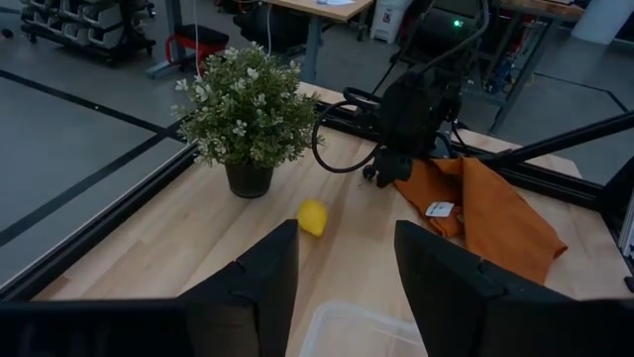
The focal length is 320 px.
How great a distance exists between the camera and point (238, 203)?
1.643 ft

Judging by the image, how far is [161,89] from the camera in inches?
100.40

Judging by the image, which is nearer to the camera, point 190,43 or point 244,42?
point 190,43

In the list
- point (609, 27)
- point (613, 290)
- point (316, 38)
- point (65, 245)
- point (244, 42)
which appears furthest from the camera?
point (609, 27)

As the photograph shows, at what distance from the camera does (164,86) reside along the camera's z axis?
8.478 ft

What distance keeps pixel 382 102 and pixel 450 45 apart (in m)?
0.11

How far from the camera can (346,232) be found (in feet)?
1.59

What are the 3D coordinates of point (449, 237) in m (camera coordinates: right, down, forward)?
(0.203, 0.087, 0.500)

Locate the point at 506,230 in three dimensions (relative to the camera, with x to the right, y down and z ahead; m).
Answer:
(0.293, 0.077, 0.499)

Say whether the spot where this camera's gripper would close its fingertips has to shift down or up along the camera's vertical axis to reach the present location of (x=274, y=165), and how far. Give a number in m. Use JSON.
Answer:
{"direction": "up", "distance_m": 0.039}

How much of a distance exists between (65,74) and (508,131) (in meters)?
3.64

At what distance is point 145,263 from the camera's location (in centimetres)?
39.9

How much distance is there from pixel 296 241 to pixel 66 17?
3.50 metres

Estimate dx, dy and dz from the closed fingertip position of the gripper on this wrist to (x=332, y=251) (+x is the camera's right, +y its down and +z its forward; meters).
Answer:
(0.008, 0.080, 0.346)

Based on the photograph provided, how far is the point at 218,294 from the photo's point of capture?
0.194 feet

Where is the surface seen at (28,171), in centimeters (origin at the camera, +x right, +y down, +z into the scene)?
(-154.9, -5.5, 168.7)

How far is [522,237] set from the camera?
49.6 centimetres

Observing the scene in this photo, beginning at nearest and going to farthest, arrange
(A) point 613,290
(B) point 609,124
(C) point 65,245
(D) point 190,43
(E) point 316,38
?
(C) point 65,245 < (A) point 613,290 < (B) point 609,124 < (E) point 316,38 < (D) point 190,43

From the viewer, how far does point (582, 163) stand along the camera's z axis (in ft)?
8.10

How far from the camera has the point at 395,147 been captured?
467 mm

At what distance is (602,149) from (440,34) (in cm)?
321.4

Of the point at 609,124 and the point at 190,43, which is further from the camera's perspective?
the point at 190,43

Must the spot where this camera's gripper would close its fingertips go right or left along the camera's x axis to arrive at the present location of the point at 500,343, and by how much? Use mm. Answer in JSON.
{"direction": "right", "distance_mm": 21}

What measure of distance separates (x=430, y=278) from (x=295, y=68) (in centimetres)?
35.8

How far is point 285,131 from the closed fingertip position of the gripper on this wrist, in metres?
0.30

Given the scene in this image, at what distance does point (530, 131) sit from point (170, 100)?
2.99 m

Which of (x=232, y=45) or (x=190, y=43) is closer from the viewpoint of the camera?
(x=190, y=43)
